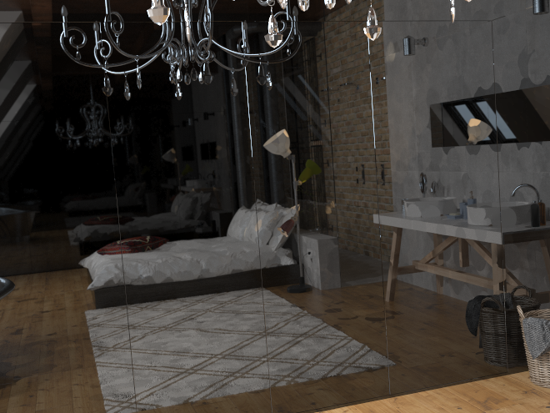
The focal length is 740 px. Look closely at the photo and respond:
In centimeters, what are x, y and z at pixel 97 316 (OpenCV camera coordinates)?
(-83, 51, 351)

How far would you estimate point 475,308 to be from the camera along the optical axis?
13.3 feet

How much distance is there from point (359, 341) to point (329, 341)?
0.17 meters

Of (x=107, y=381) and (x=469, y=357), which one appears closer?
(x=107, y=381)

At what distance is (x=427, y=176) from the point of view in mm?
3942

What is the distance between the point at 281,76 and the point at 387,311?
4.45 feet

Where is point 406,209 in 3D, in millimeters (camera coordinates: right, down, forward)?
(702, 13, 3916)

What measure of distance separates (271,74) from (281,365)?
1.46 metres

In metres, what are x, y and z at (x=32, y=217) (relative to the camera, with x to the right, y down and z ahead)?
(-1.08, 0.05, 3.41)

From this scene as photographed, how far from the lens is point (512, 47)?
13.3 ft

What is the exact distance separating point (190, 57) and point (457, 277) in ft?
6.05

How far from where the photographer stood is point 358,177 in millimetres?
3833

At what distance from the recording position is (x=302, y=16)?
3.71 meters

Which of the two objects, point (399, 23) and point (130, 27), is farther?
point (399, 23)

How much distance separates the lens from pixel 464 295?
159 inches

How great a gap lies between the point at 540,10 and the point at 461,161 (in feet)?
3.23

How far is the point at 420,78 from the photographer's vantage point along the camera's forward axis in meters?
3.90

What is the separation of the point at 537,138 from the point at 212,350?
2.16 metres

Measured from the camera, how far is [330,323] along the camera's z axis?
383cm

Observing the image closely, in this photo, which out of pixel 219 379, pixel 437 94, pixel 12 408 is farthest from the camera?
pixel 437 94

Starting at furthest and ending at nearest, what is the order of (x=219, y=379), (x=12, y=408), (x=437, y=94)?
(x=437, y=94)
(x=219, y=379)
(x=12, y=408)

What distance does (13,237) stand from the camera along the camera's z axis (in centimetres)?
339
